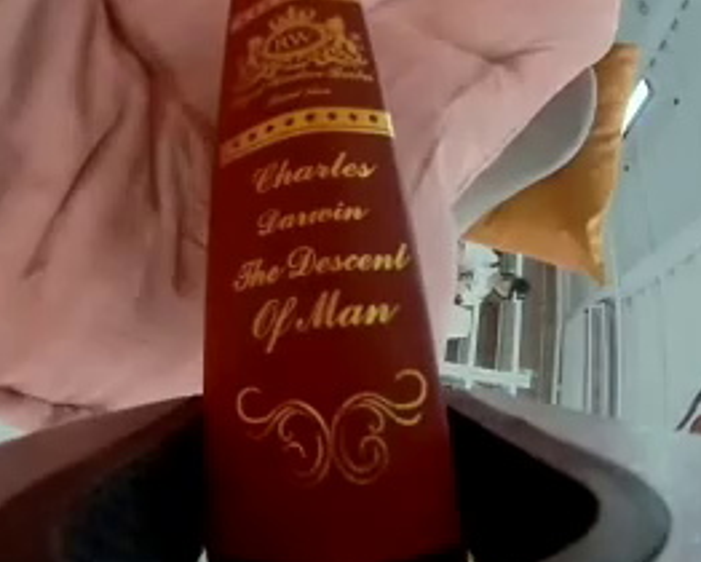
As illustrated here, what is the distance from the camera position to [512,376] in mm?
3675

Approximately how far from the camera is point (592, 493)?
5.4cm

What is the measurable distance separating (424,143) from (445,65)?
0.106 meters

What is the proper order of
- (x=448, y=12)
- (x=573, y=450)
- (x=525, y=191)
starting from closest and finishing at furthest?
1. (x=573, y=450)
2. (x=448, y=12)
3. (x=525, y=191)

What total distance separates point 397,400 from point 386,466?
12 mm

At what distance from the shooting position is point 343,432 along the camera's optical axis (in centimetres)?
7.5

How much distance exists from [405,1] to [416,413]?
0.430 metres

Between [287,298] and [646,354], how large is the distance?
415.1cm

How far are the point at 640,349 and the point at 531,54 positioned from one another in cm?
390.4

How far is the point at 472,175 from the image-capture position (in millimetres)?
393

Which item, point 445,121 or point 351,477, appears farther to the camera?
point 445,121

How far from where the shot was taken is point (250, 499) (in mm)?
75

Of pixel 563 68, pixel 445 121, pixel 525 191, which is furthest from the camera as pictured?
pixel 525 191

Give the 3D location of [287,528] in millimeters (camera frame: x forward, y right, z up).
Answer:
(71, -11, -46)

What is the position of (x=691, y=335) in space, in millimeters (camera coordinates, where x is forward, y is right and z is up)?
(2637, 2588, -518)

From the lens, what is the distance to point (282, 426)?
76mm

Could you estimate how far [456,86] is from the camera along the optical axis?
34.3 cm

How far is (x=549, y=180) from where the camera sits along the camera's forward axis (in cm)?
49.2

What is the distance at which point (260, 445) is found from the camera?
0.076 metres

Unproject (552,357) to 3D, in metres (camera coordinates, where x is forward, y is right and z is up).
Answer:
(4.374, 2.258, -0.908)

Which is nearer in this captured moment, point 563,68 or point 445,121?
point 445,121

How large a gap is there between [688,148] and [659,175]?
0.462 m

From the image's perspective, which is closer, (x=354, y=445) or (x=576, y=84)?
(x=354, y=445)
